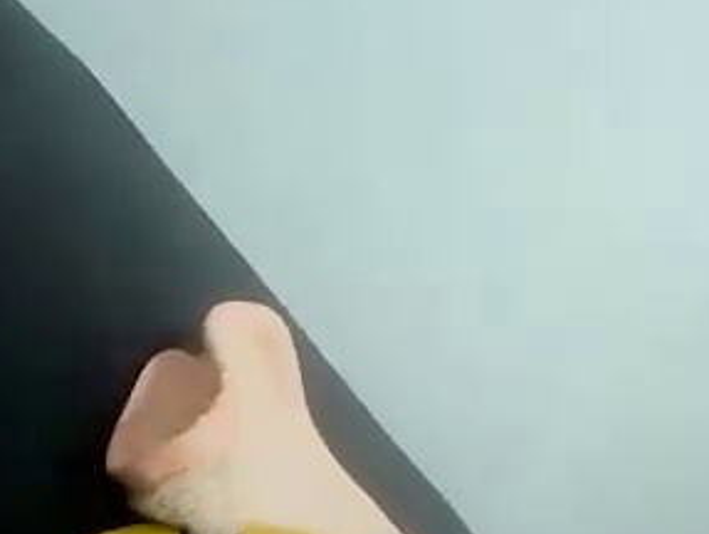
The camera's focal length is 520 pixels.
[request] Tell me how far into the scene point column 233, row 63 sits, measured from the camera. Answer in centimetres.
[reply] Around 51.3 cm.
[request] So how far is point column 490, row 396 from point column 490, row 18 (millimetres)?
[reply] Around 440 mm.
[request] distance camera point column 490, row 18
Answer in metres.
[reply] Around 0.536 m.
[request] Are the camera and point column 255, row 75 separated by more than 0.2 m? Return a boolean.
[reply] True
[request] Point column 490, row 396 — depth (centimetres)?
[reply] Around 62.1 cm.
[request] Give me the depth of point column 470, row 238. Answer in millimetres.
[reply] Around 580 mm.
